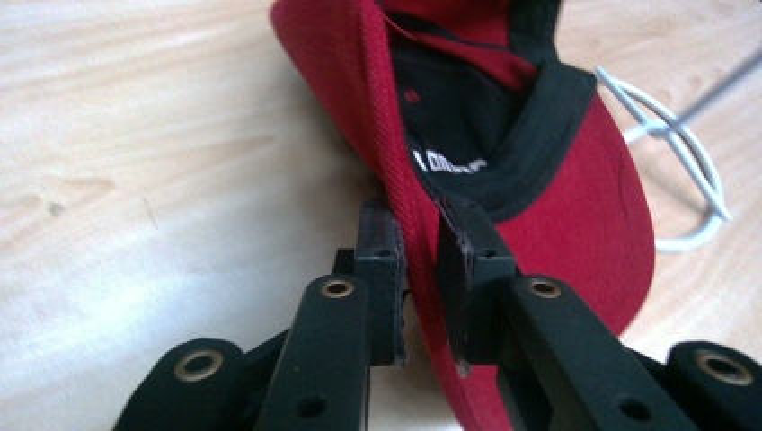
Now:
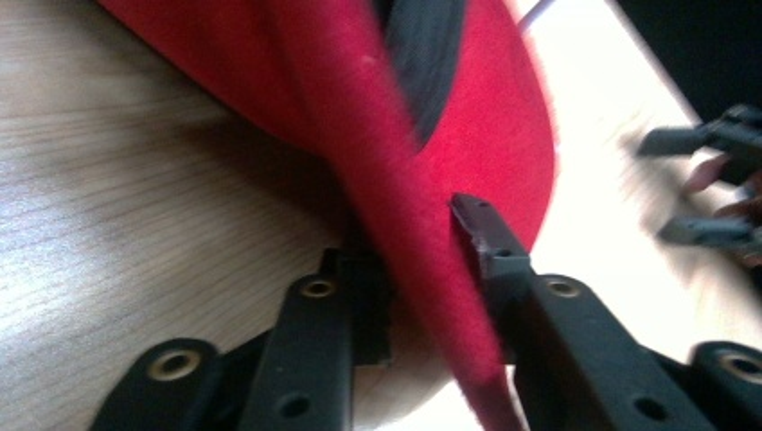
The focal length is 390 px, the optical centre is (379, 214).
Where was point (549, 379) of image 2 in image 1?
on the gripper
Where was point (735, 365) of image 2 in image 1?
on the gripper
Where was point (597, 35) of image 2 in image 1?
out of view
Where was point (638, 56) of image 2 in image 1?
out of view
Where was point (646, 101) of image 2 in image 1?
out of view
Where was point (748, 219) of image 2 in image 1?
out of view
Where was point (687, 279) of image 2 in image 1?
out of view
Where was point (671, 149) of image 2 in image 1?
out of view
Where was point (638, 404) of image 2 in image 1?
on the gripper
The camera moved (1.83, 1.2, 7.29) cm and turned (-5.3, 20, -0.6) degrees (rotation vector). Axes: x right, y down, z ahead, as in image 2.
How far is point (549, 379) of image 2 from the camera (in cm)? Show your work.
Match in image 1: it moves with the camera, so can't triangulate
Estimated depth ≈ 6.4 cm
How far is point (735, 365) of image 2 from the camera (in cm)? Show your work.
Match in image 1: it moves with the camera, so can't triangulate
Estimated depth ≈ 6.1 cm
